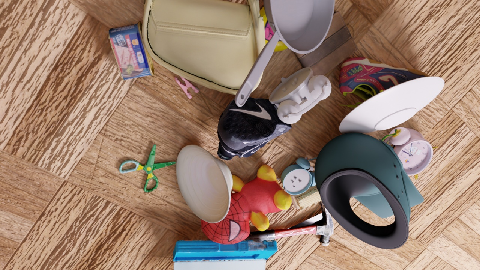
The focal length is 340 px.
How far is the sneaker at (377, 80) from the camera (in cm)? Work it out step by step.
Edges: (349, 58), (426, 76)
Real size across the line of sight ≈ 17.6 cm
Size in the image = √((426 − 349)² + (76 − 58)²) = 79 px
Distance from the camera = focal length × real size / size in the image = 340 × 17.6 / 79 = 75.7 cm
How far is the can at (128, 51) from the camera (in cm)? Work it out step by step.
Edges: (122, 26), (138, 77)
Real size across the line of sight ≈ 10.0 cm
Size in the image = √((138 − 122)² + (77 − 26)²) = 53 px
Distance from the camera = focal length × real size / size in the image = 340 × 10.0 / 53 = 64.2 cm
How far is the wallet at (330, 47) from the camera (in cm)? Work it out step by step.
Edges: (345, 23), (302, 67)
Real size across the line of sight ≈ 13.0 cm
Size in the image = √((345 − 302)² + (67 − 23)²) = 62 px
Distance from the camera = focal length × real size / size in the image = 340 × 13.0 / 62 = 71.3 cm
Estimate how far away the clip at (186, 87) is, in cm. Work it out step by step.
Edges: (175, 76), (191, 98)
Real size across the line of sight ≈ 5.6 cm
Size in the image = √((191 − 175)² + (98 − 76)²) = 27 px
Distance from the camera = focal length × real size / size in the image = 340 × 5.6 / 27 = 70.5 cm
